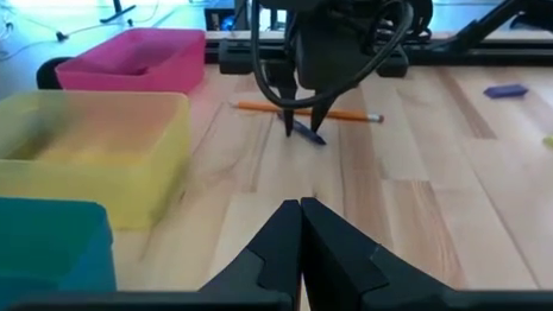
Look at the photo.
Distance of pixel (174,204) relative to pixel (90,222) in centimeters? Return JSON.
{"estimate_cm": 10.1}
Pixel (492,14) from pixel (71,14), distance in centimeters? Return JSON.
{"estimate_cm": 423.9}
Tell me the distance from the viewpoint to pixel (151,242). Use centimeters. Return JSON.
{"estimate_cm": 29.6}
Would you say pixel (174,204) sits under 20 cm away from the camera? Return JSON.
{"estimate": false}
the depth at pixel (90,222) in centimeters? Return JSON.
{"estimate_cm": 23.6}
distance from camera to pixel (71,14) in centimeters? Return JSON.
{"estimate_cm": 381.2}
